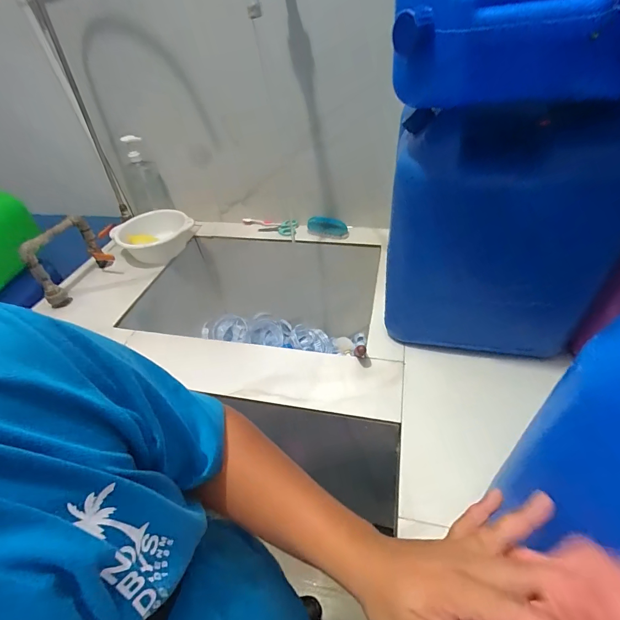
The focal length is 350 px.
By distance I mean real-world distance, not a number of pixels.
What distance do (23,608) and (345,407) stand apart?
495mm

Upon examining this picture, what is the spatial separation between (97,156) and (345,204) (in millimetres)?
728

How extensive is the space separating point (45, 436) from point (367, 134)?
83.3cm

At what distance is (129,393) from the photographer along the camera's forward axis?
255 millimetres

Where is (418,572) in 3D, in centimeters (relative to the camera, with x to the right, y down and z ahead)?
(8.3, 20.1, 26.8)

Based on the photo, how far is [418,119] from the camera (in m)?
0.464

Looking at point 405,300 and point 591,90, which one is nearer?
point 591,90

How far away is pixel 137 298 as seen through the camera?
3.184 feet

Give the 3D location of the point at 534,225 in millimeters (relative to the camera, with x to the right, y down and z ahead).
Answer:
(310, -117, 483)

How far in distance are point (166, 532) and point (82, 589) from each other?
7.5 centimetres

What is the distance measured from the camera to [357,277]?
1.113 metres

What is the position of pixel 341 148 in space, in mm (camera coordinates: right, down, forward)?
(76, -397, 857)

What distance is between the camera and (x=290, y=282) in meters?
1.185

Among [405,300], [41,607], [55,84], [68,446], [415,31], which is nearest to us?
[41,607]

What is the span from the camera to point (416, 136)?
475 millimetres

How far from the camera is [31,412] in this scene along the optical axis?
0.638ft

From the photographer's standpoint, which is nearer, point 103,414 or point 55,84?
point 103,414

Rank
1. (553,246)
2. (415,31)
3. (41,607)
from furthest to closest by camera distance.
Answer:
(553,246), (415,31), (41,607)

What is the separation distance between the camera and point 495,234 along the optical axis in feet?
1.662

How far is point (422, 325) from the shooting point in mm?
647

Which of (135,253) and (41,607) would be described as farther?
(135,253)

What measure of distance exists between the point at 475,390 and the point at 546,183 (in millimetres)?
327

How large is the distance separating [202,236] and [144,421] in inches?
36.56
